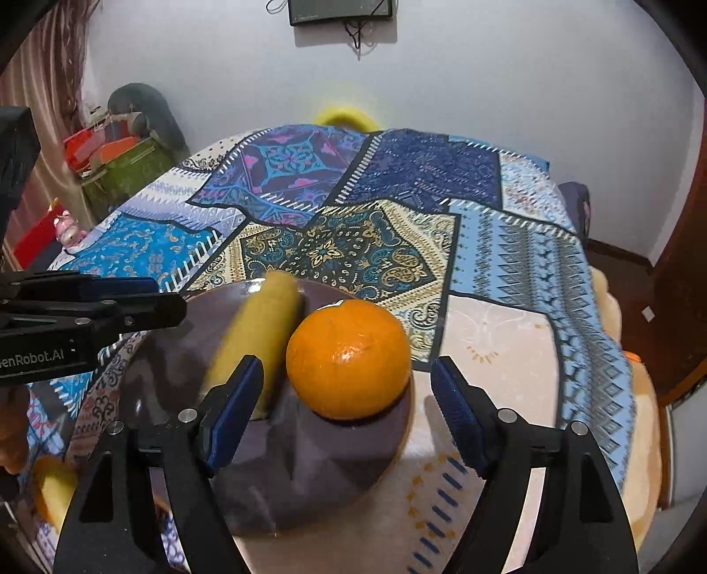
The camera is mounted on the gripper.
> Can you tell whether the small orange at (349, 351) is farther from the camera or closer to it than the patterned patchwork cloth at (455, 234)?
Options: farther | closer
closer
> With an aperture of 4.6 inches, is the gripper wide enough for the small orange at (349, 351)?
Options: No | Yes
Yes
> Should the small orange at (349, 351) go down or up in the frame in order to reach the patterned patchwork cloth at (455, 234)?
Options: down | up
up
